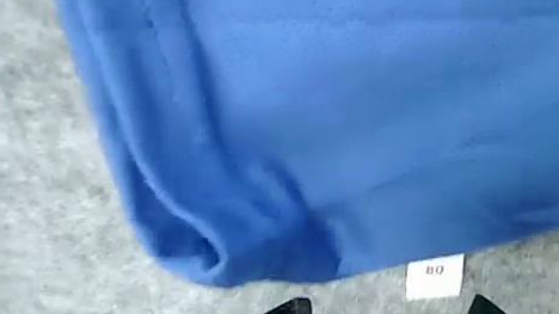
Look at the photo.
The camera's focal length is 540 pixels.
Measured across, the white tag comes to 1.5 cm.
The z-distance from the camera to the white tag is 14.8 cm.
